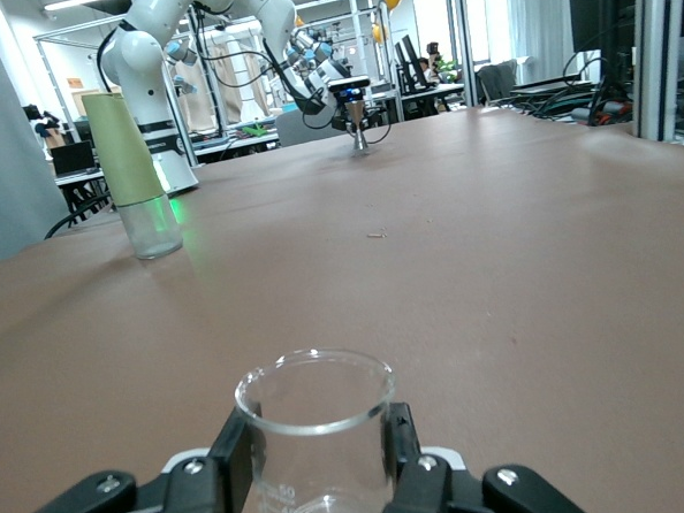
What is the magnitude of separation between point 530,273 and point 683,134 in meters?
0.58

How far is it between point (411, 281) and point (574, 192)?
0.28 m

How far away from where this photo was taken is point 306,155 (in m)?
1.44

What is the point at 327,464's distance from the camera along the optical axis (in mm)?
130

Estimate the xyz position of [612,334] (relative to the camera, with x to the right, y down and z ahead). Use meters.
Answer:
(0.171, 0.049, 0.275)

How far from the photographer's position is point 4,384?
39.3cm

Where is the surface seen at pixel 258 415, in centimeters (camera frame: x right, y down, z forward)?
(-2.8, 5.3, 14.8)

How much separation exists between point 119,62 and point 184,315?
33.71 inches

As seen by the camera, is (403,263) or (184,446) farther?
(403,263)

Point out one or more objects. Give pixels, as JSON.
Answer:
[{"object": "cup", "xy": [314, 426]}]

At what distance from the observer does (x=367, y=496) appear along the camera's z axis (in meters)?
0.14

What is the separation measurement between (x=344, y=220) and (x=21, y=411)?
0.43 metres

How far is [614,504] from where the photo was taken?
6.90 inches

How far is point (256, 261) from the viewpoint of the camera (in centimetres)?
55.9

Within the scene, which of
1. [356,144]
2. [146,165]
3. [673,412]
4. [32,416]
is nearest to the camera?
[673,412]

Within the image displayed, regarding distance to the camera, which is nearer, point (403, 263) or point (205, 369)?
point (205, 369)

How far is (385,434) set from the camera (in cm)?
13.9

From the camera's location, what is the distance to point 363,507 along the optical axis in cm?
13.6
